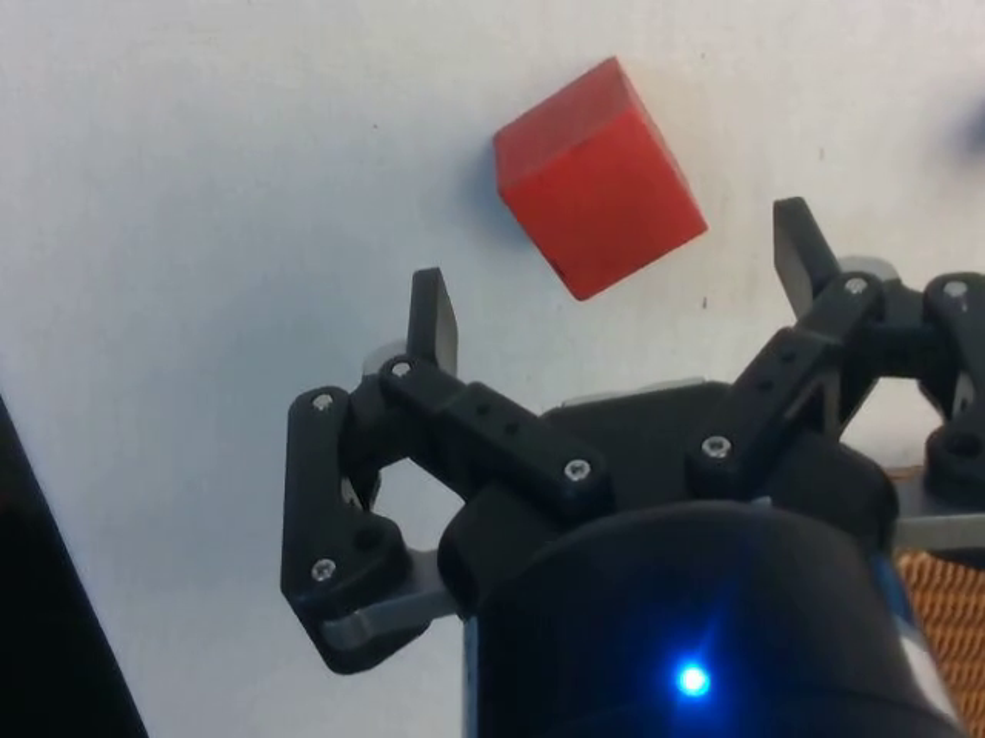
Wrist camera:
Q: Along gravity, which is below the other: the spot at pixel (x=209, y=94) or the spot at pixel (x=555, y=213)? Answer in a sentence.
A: It's the spot at pixel (x=209, y=94).
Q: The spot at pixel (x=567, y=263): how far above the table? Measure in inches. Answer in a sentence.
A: It's 2.0 inches up.
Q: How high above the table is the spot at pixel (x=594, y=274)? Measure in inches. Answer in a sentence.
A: It's 2.0 inches up.
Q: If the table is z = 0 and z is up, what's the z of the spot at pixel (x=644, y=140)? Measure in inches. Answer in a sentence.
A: Its height is 2.2 inches.
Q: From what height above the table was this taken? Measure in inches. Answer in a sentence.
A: It's 12.5 inches up.
